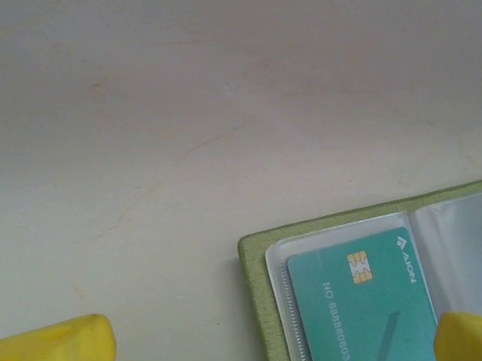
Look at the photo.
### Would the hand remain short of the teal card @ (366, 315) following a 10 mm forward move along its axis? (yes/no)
Yes

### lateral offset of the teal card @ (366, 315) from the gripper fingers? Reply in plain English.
The lateral move that lines the hand up with the teal card @ (366, 315) is 3.4 cm to the right.

